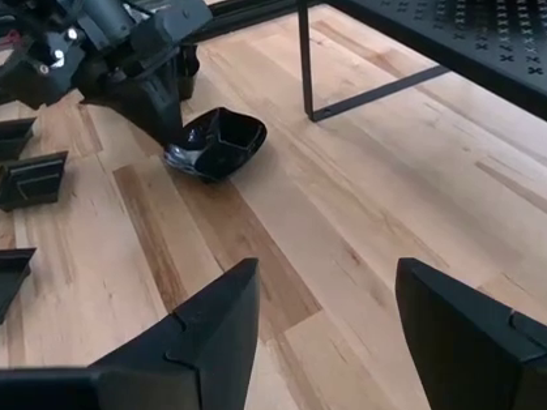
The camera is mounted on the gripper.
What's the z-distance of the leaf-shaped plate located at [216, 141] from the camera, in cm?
37.0 centimetres.
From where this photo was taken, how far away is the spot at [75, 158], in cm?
42.5 centimetres.
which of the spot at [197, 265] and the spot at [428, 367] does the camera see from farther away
The spot at [197, 265].
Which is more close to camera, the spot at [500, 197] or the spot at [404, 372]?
The spot at [404, 372].
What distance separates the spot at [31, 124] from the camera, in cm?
46.1 centimetres.
